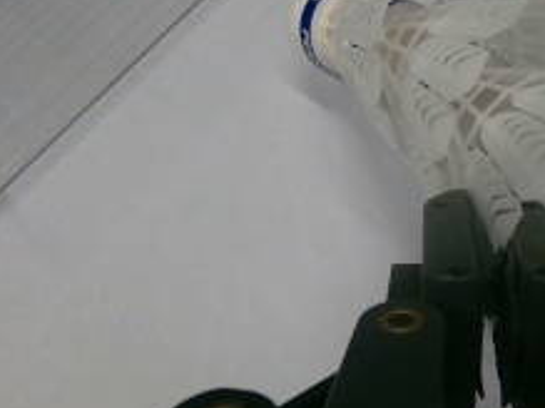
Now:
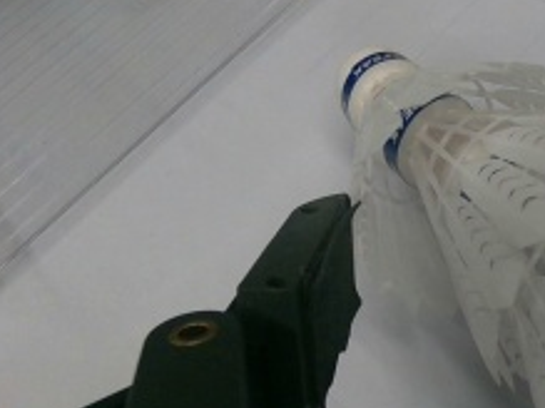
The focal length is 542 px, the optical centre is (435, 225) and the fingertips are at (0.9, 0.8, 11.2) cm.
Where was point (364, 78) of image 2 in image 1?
[318, 11]
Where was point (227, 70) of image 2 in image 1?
[189, 21]
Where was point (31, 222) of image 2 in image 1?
[6, 169]
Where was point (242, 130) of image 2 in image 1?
[202, 75]
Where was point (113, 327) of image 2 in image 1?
[83, 259]
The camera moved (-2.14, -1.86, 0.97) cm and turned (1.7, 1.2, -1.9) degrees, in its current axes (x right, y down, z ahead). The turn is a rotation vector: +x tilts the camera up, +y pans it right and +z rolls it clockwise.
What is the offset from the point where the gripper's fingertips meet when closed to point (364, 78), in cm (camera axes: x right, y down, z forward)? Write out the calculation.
Same point in image 1: (318, 11)
Lens distortion: small
Without the rotation = (318, 11) rotated by (-1.7, -1.2, 1.9) degrees = (314, 25)
Shift in y = 25 - 78 = -53 px
Pixels from centre = 25 - 225 = -200 px
Depth = (focal length * move down - pixels from centre * move ahead) / shift = (542 * (-1.86) - (-200) * 0.97) / (-53) = (-1008.12 - (-194)) / (-53) = -814.12 / (-53) = 15.4 cm
Right of the camera = (x - centre x) * depth / focal length = (364 - 435) * 15.4 / 542 = -2.0 cm
Down from the camera = (y - centre y) * depth / focal length = (78 - 225) * 15.4 / 542 = -4.2 cm
From the fingertips = (right, down, depth) - fingertips = (-2.0, -4.2, 15.4) - (0.9, 0.8, 11.2) = (-2.9, -5.0, 4.2) cm
Between the fingers? no
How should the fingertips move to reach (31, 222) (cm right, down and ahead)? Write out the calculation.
Same point in image 1: (6, 169)
Lens distortion: small
Without the rotation = (6, 169) rotated by (-1.7, -1.2, 1.9) degrees = (-10, 170)
Shift in y = 170 - 222 = -52 px
Pixels from centre = 170 - 225 = -55 px
Depth = (focal length * move down - pixels from centre * move ahead) / shift = (542 * (-1.86) - (-55) * 0.97) / (-52) = (-1008.12 - (-53.35)) / (-52) = -954.77 / (-52) = 18.4 cm
Right of the camera ~ -13.9 cm
Down from the camera ~ -0.1 cm
From the fingertips = (right, down, depth) - fingertips = (-13.9, -0.1, 18.4) - (0.9, 0.8, 11.2) = (-14.8, -0.9, 7.2) cm
Between the fingers? no
